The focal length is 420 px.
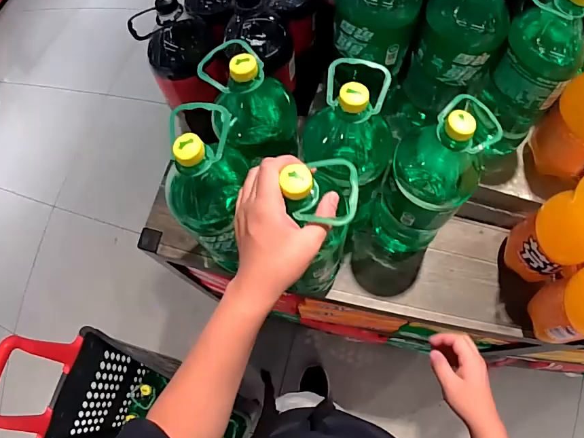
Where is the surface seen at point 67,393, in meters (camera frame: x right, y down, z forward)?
(-0.551, 0.407, 0.826)

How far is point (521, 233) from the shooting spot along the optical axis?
1.859ft

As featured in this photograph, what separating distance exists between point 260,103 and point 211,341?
0.282 metres

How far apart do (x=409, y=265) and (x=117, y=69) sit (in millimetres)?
1712

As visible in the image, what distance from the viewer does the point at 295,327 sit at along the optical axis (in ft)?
4.653

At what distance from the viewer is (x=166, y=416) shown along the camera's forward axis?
0.377m

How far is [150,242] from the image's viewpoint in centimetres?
69.1

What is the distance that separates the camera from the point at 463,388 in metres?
0.446

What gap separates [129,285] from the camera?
1536mm

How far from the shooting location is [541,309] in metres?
0.578

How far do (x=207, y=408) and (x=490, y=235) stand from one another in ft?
1.812

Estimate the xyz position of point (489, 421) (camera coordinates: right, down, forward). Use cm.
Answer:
(23.0, 24.6, 41.5)

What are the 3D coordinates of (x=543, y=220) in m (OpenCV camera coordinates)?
(0.350, 0.002, 0.506)

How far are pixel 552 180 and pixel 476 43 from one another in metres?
0.311

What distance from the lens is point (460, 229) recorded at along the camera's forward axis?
2.234 feet

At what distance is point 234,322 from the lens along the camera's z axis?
37.3 cm
